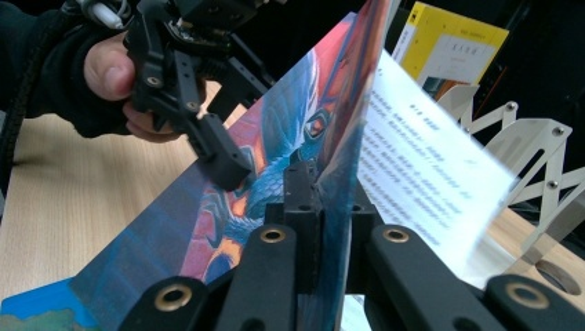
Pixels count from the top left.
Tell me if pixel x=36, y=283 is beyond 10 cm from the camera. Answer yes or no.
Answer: Yes
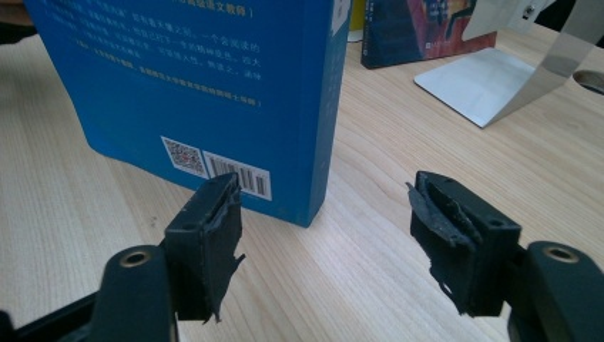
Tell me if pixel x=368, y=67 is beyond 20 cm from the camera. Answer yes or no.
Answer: Yes
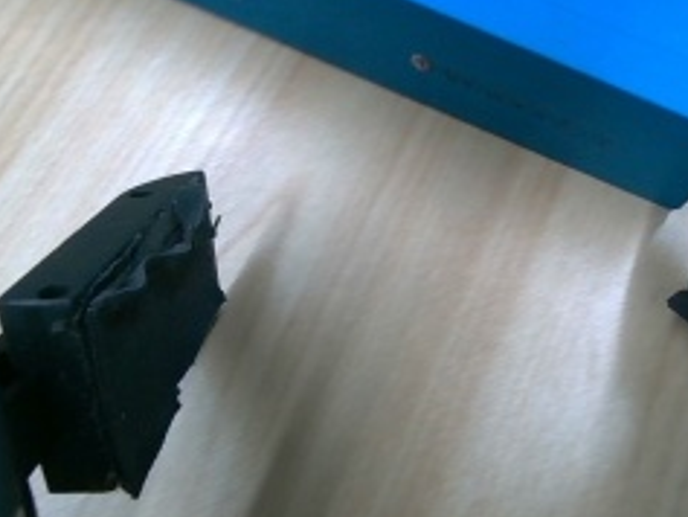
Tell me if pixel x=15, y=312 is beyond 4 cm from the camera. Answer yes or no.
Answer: Yes
